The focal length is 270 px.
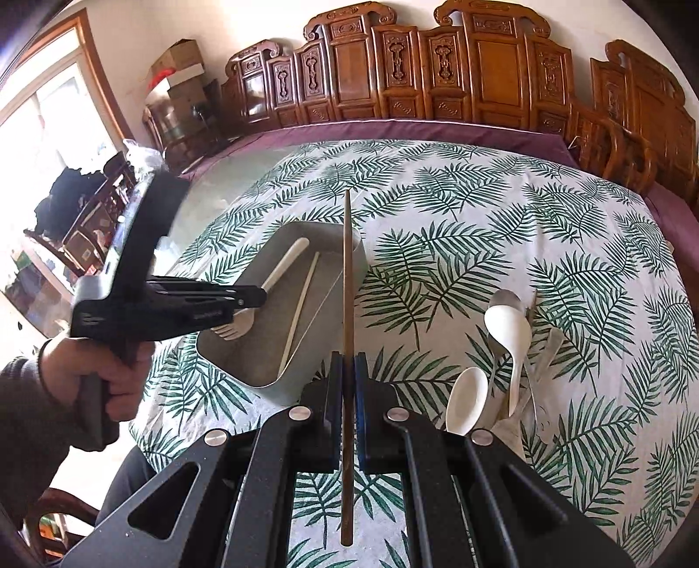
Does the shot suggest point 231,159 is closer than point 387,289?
No

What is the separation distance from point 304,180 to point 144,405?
520 mm

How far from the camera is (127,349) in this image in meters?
0.131

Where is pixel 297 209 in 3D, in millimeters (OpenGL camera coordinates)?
(-91, 155, -467)

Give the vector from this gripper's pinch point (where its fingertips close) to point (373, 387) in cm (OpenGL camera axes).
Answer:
(0.8, 0.3, 3.5)

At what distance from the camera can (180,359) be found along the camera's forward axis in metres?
0.309

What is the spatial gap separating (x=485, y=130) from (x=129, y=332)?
1.193 m

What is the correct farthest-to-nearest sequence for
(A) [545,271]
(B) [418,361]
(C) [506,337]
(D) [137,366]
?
(A) [545,271], (B) [418,361], (C) [506,337], (D) [137,366]

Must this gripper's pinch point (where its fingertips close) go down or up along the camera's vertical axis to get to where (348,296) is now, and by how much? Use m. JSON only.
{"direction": "up", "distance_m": 0.036}

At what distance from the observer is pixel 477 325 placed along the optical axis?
256 mm

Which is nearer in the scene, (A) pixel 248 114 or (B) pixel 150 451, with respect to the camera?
(B) pixel 150 451

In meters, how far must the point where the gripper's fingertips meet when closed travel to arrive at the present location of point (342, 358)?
0.017

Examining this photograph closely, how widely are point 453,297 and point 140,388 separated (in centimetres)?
31.4

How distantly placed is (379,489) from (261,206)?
0.520 m

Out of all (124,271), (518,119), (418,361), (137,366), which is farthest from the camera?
(518,119)

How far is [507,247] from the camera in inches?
12.15

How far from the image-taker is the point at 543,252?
29.0 cm

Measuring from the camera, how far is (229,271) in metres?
0.399

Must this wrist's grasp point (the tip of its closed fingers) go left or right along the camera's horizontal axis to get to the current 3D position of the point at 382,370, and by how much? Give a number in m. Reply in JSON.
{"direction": "right", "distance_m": 0.032}

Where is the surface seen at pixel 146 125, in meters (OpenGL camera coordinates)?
(-1.519, 1.279, -1.283)

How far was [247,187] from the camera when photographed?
0.600m

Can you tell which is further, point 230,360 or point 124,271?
point 230,360

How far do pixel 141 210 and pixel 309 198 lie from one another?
1.288 feet

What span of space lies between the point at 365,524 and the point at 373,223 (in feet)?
1.234

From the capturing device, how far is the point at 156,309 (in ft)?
0.437

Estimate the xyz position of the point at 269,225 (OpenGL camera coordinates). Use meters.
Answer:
(-0.139, 0.123, -0.453)

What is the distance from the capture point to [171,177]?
4.97 inches
